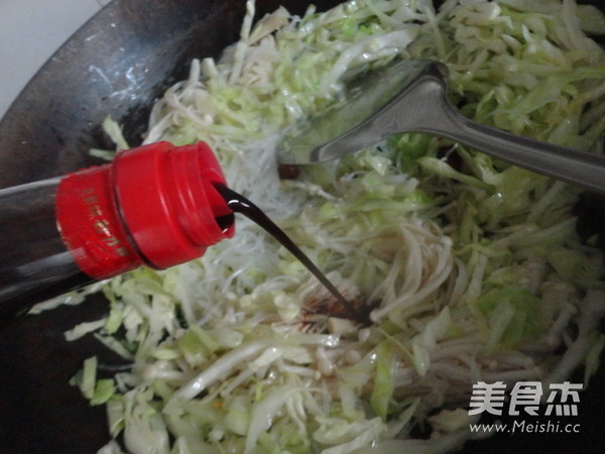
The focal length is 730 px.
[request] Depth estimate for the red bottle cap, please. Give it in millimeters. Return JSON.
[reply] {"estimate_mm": 206}
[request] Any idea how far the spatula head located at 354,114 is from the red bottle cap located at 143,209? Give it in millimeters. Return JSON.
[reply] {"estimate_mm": 140}
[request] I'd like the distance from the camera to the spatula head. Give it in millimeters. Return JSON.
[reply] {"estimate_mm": 320}
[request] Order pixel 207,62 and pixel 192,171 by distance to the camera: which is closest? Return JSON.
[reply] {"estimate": "pixel 192,171"}
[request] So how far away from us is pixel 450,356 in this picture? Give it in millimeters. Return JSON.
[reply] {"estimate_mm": 275}
